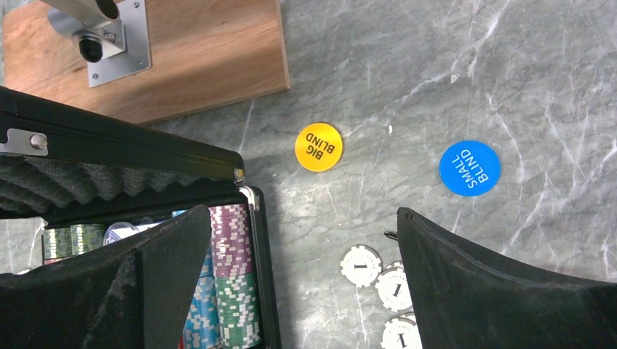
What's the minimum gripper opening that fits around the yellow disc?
about 0.050 m

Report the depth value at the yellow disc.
about 0.323 m

